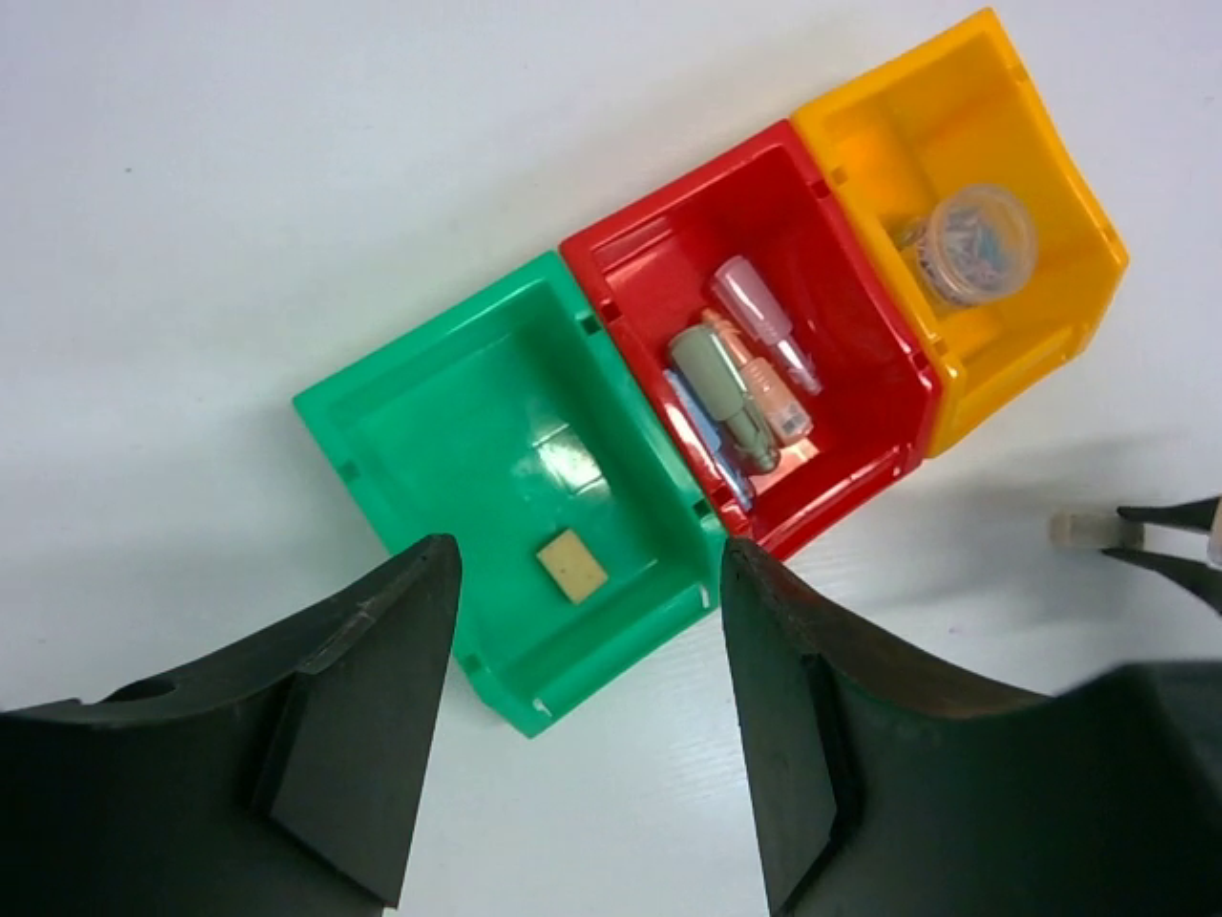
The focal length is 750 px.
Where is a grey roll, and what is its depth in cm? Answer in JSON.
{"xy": [713, 377], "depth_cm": 37.0}
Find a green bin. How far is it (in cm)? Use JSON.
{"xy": [442, 430], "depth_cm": 36.2}
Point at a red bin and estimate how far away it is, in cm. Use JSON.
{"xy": [841, 287], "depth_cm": 34.1}
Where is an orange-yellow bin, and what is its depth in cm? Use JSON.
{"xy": [898, 134], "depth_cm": 41.1}
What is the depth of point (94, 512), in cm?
33.5
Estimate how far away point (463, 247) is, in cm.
36.8
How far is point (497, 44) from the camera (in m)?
0.37
